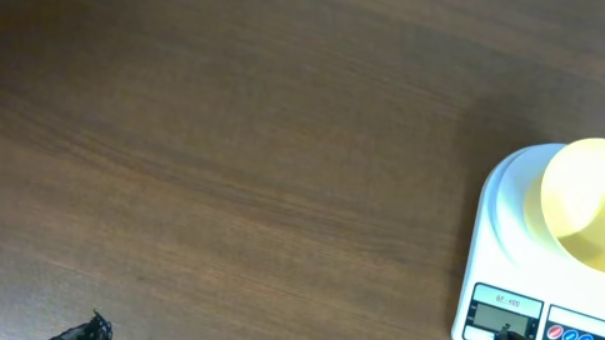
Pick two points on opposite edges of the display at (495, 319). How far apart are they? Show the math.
Physical size ≈ 5.0 cm
Edges: (475, 313), (525, 328)
Apparent size = √((525 - 475)² + (328 - 313)²) = 52 px
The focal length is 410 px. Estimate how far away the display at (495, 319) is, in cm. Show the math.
Depth = focal length × physical size / apparent size = 410 × 5.0 / 52 = 39.4 cm
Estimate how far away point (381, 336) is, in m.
0.380
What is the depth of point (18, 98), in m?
0.410
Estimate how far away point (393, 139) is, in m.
0.431
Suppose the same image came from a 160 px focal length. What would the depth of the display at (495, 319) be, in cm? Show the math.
Depth = focal length × physical size / apparent size = 160 × 5.0 / 52 = 15.4 cm
